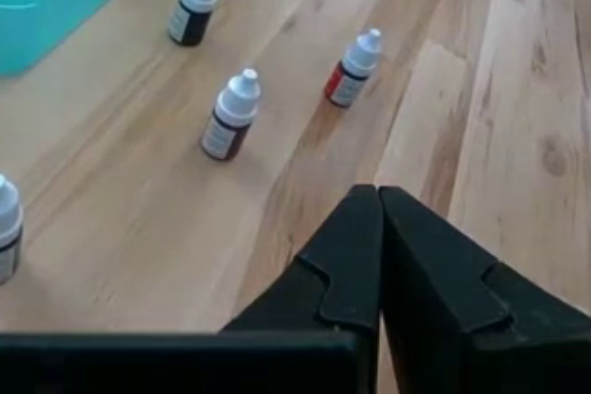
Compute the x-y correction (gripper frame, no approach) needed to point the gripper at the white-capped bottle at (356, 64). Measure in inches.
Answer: 0.1 inches to the right, then 1.2 inches down.
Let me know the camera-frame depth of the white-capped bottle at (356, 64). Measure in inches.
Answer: 12.9 inches.
